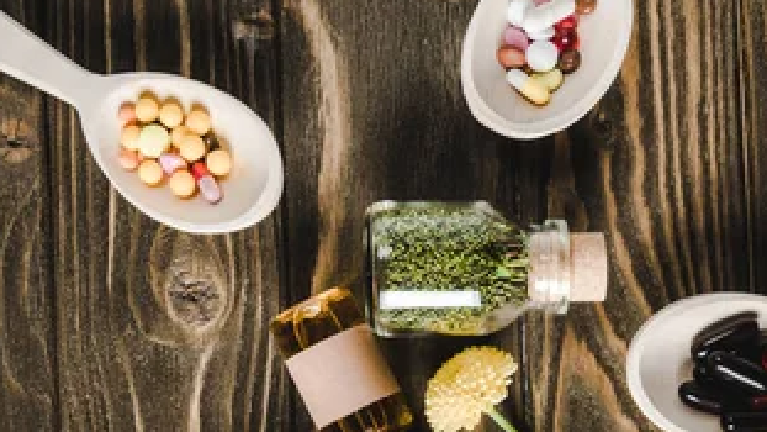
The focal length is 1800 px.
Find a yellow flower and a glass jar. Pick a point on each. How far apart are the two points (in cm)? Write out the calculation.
Yellow flower: pixel (472, 393), depth ≈ 60.2 cm
Glass jar: pixel (472, 267), depth ≈ 60.4 cm
Gap across the image ≈ 4.2 cm
Depth gap = 60.4 - 60.2 = 0.2 cm
Distance = √(gap across the image² + depth gap²) = √(4.2² + 0.2²) = 4.2 cm
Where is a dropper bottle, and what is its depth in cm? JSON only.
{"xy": [358, 408], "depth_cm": 60.3}
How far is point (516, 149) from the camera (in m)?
0.64
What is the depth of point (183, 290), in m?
0.64
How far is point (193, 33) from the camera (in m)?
0.65
